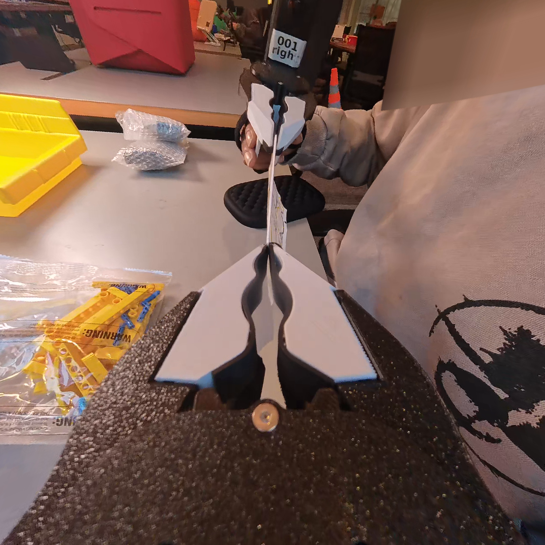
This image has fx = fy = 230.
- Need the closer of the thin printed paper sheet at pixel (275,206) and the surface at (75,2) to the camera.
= thin printed paper sheet at pixel (275,206)
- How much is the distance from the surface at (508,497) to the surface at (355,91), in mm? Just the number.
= 3865
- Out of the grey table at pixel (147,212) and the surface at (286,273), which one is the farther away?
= grey table at pixel (147,212)
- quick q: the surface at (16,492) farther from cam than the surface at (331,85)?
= No
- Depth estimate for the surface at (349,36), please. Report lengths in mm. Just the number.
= 3690
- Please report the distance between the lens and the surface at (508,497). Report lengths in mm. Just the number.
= 155
